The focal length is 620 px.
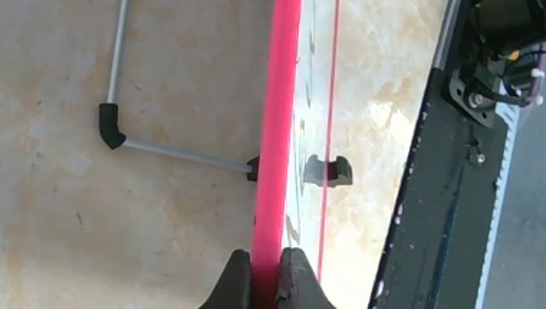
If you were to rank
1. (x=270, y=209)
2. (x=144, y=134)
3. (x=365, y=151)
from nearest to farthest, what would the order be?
1. (x=270, y=209)
2. (x=144, y=134)
3. (x=365, y=151)

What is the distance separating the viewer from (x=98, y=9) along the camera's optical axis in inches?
14.21

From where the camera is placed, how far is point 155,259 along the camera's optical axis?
360 millimetres

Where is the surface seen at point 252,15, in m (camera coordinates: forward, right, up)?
(0.431, -0.014, 0.095)

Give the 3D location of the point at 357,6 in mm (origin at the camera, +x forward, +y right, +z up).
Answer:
(505, 67, 118)

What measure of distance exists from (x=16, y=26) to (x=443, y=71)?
0.37m

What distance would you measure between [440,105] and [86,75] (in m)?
0.32

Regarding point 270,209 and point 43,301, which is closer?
point 270,209

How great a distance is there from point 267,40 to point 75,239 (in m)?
0.19

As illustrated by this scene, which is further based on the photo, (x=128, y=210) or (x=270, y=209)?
(x=128, y=210)

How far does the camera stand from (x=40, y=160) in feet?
1.07

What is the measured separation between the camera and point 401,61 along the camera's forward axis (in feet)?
1.75

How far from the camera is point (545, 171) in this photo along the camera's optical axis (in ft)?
2.14

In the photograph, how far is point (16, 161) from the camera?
319 mm

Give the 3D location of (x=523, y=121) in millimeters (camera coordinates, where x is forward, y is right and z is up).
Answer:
(637, 256, 33)

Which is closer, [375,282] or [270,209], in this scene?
[270,209]

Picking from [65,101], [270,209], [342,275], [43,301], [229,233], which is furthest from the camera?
[342,275]

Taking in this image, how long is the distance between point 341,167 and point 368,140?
8.5cm

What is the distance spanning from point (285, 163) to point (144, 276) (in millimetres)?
241

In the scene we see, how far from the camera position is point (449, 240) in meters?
0.53

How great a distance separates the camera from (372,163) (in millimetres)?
491

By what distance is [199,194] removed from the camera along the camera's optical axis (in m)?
0.39

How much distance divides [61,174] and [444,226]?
0.33m
